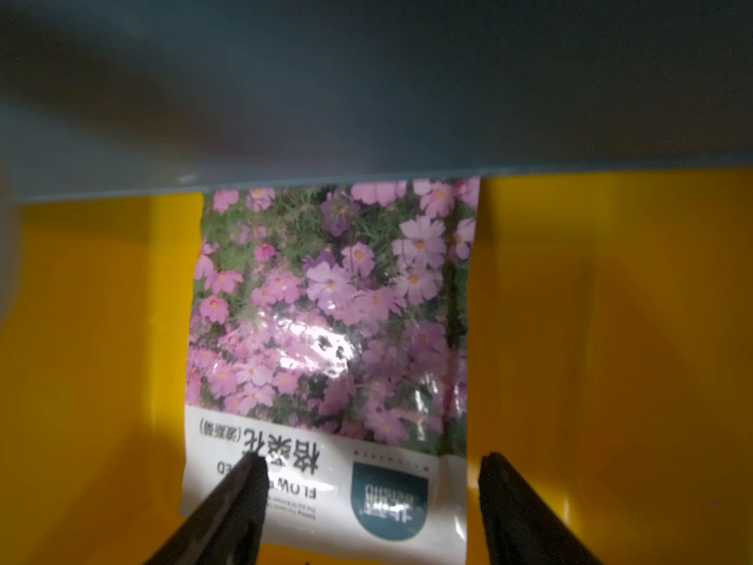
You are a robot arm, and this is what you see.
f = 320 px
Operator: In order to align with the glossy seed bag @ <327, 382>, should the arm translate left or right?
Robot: Left, judging by the image.
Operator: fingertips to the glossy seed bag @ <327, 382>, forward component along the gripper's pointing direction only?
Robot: Looks like 0.026 metres.
